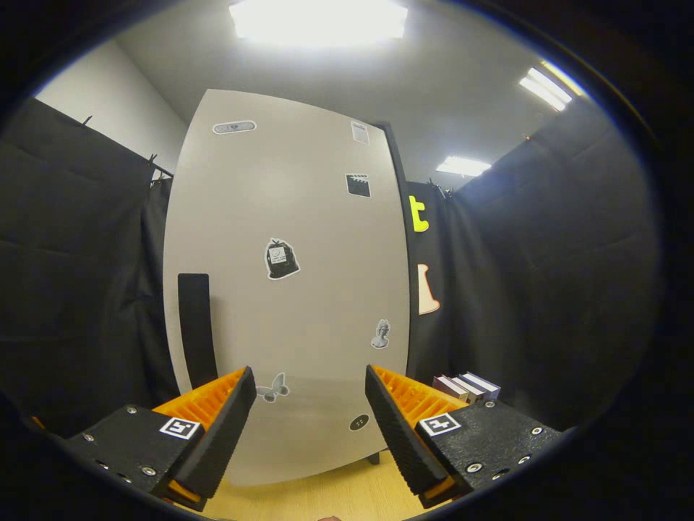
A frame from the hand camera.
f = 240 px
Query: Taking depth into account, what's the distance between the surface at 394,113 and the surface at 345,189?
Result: 241.7 cm.
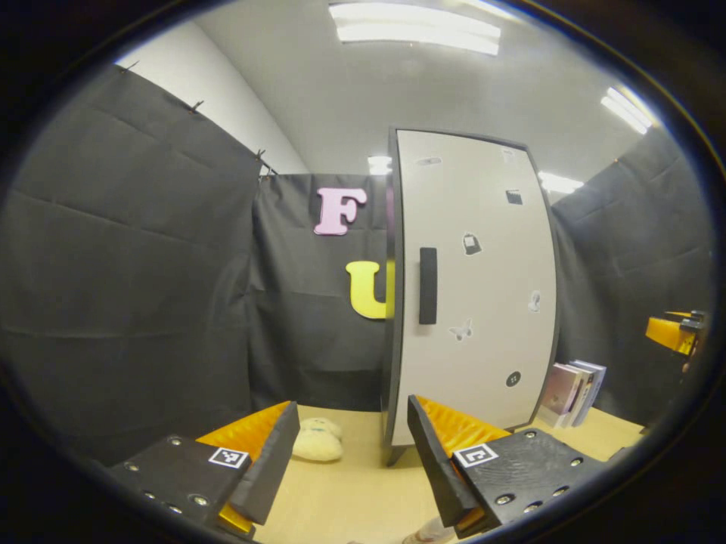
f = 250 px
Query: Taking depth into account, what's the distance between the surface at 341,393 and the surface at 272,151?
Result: 289.5 cm.
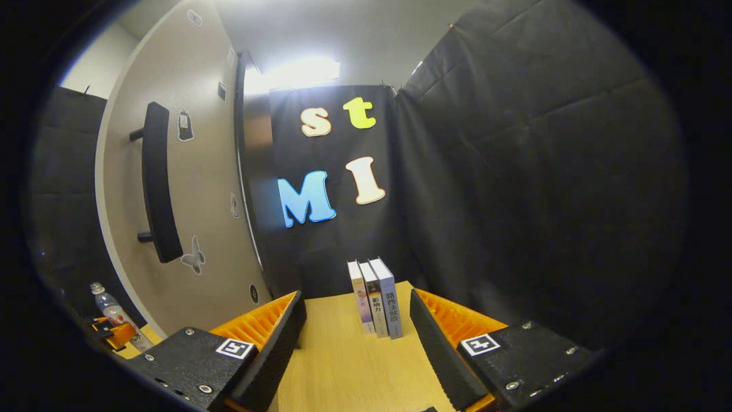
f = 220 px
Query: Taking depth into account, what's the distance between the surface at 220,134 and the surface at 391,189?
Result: 92.2 cm.
